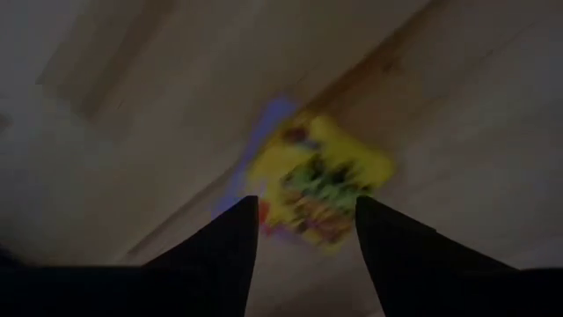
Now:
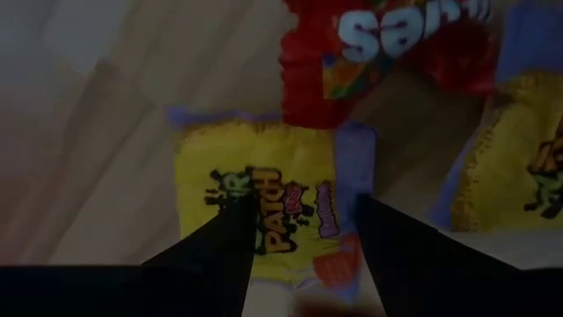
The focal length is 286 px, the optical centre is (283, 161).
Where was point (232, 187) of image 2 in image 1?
moved
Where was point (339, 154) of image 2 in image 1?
moved
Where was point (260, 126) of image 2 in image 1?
moved
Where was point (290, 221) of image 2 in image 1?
moved
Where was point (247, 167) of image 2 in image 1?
moved
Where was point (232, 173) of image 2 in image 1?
moved
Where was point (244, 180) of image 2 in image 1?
moved
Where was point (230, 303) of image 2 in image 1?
on the gripper
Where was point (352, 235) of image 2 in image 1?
moved
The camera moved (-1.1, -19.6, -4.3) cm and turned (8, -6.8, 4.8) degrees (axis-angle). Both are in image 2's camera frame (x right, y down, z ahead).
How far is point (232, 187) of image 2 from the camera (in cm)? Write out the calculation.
In image 1: it moved, so can't triangulate
Depth ≈ 10.2 cm
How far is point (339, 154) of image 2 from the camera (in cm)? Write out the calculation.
In image 1: it moved, so can't triangulate
Depth ≈ 9.7 cm
